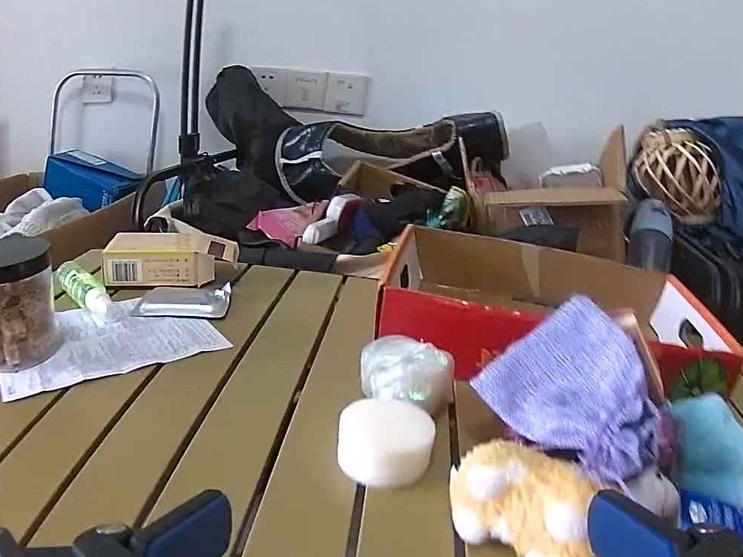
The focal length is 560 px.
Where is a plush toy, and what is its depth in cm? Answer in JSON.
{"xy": [521, 498], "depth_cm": 28.3}
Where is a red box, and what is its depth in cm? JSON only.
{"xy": [459, 305], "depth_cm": 45.2}
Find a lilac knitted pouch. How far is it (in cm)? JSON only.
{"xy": [567, 386], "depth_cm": 35.0}
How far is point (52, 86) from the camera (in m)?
1.05
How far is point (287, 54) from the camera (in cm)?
105.9
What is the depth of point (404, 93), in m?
1.10
